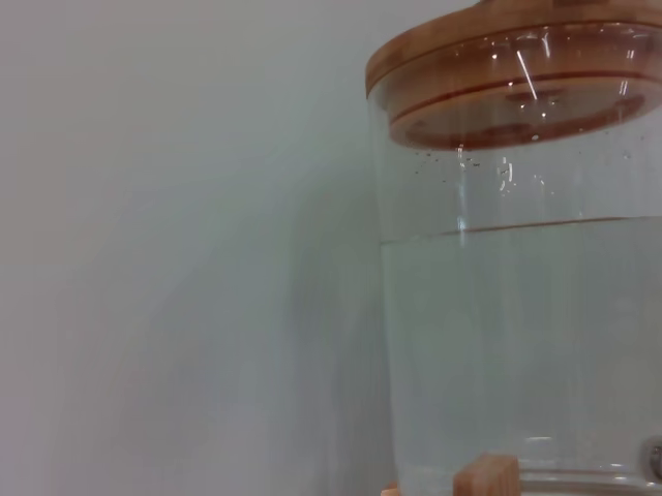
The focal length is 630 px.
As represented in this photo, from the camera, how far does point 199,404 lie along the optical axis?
14.94 inches

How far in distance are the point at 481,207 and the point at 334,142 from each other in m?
0.168

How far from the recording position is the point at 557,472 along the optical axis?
247mm

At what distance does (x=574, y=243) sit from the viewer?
25.0cm

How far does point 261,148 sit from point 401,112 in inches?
5.03

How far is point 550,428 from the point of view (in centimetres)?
25.1

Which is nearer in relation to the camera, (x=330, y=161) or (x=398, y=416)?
(x=398, y=416)

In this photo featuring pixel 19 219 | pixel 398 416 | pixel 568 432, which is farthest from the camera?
pixel 19 219

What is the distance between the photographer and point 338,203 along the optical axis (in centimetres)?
40.8

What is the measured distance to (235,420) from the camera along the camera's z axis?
0.383m

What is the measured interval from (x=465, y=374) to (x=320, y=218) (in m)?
0.170

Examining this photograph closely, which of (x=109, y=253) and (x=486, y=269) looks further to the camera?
(x=109, y=253)

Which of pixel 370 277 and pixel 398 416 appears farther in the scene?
pixel 370 277

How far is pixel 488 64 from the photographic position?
0.258 m

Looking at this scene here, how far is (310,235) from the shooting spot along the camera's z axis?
1.320 feet

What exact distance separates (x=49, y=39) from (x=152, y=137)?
0.084 meters

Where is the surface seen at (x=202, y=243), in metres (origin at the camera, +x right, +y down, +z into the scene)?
(-0.075, -0.005, 0.388)

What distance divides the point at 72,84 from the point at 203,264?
5.22 inches

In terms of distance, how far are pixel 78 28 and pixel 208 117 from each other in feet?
0.306

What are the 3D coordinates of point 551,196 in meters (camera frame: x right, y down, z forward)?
(0.092, -0.022, 0.257)

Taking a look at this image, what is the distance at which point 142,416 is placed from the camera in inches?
14.64

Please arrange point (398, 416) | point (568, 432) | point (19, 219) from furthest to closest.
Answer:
1. point (19, 219)
2. point (398, 416)
3. point (568, 432)

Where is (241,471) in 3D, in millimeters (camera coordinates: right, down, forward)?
(-50, 133, 382)
